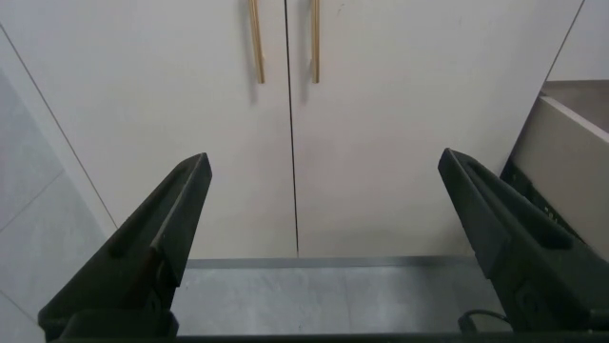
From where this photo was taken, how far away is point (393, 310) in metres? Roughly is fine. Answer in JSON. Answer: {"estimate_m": 0.79}
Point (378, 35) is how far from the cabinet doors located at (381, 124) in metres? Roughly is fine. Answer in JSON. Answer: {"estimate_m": 0.15}
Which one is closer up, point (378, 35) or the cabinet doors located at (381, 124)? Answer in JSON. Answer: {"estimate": "point (378, 35)"}
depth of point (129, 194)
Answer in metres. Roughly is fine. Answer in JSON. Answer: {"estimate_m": 0.63}
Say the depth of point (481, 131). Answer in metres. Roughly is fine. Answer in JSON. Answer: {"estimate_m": 0.56}
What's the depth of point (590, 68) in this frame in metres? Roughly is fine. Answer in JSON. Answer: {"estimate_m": 0.49}
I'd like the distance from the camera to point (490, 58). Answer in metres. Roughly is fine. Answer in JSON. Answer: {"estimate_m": 0.47}
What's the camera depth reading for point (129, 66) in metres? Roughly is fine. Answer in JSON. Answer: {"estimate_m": 0.47}
